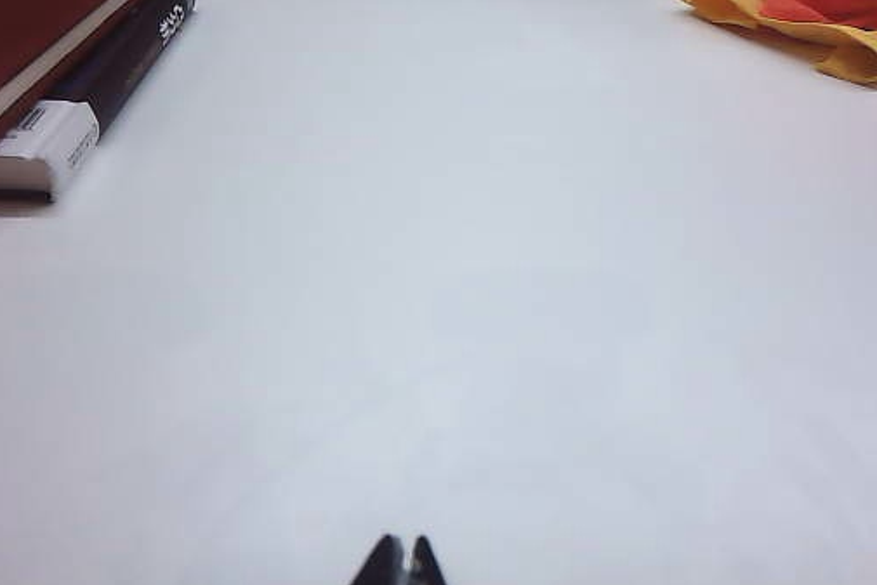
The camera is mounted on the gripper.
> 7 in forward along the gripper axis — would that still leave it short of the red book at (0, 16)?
Yes
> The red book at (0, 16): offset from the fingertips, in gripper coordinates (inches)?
Left: 9.5 in, down: 1.5 in, forward: 13.4 in
